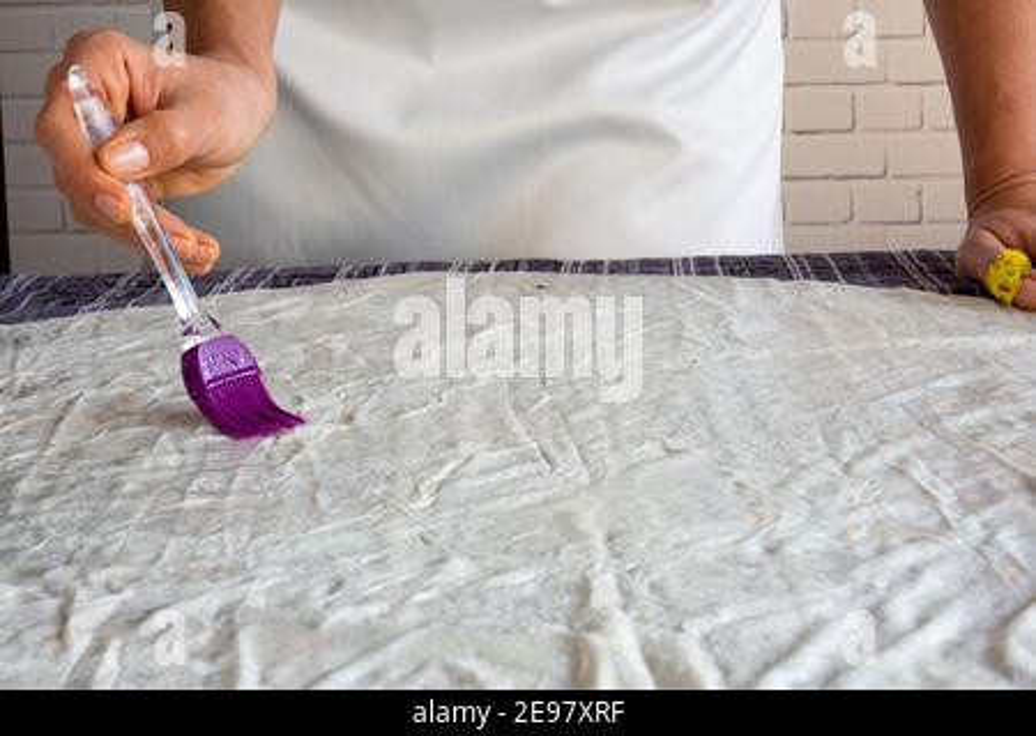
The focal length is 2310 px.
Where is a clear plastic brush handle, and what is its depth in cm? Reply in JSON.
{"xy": [141, 210], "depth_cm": 97.8}
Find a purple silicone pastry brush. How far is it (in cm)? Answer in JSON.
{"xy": [206, 339], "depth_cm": 98.6}
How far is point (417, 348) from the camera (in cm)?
109.5
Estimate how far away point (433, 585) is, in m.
0.802
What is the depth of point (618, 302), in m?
1.170
